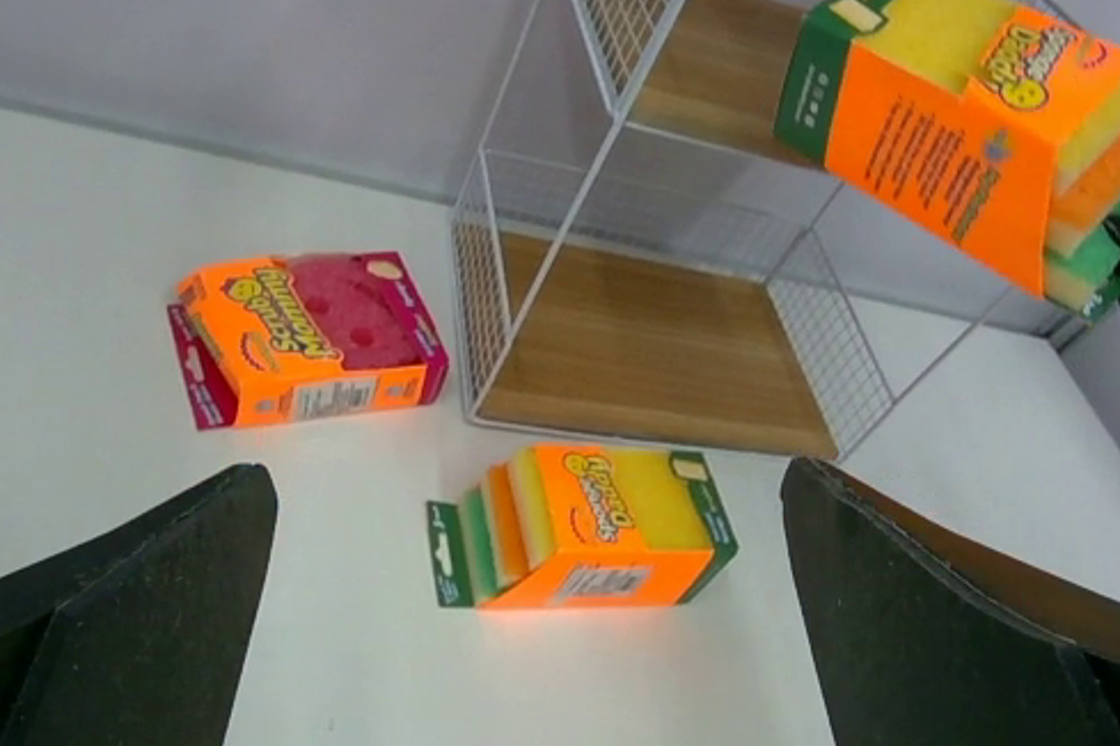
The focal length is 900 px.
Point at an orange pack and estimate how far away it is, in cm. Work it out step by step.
Location: (317, 335)
Endpoints: (180, 353), (429, 318)
Size in the image = √((429 - 180)² + (353 - 318)²) = 251 px
Physical size ≈ 15.5 cm
Depth = focal length × physical size / size in the image = 900 × 15.5 / 251 = 55.6 cm
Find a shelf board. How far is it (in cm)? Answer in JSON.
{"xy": [633, 346], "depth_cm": 67.9}
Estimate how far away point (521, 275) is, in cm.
69.1
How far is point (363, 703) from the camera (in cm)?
44.5
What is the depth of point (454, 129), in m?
0.71
